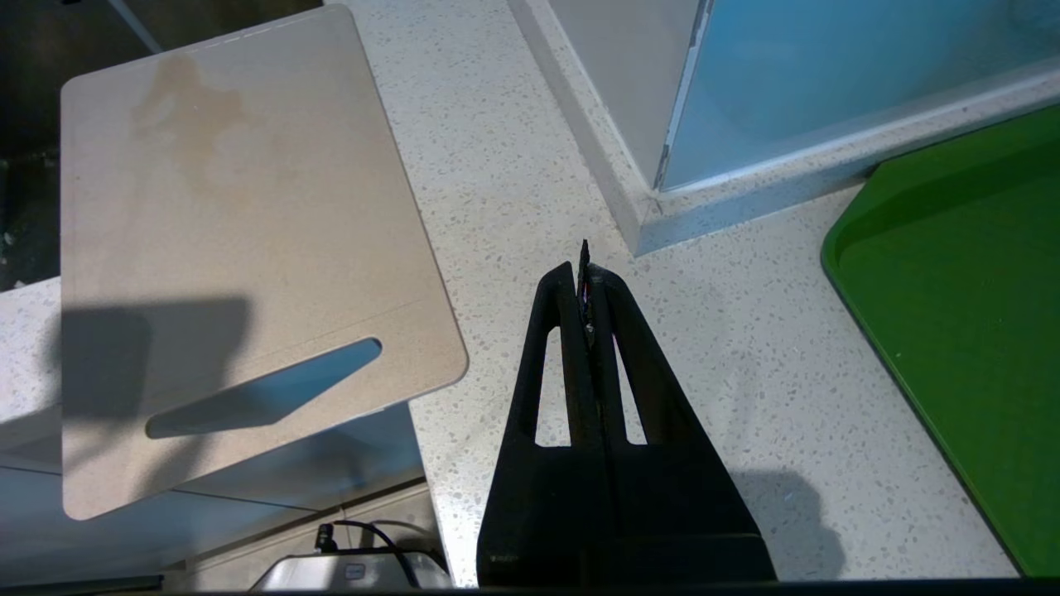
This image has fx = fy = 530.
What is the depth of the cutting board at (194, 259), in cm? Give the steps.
Real size ~ 24.6 cm
Edges: (62, 304), (409, 188)
Apparent size = sqrt((409 - 62)**2 + (304 - 188)**2) = 366 px
Distance from the camera = focal length * real size / apparent size = 530 * 24.6 / 366 = 35.6 cm
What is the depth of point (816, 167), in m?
0.356
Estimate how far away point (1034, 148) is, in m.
0.370
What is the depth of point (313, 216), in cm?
38.1
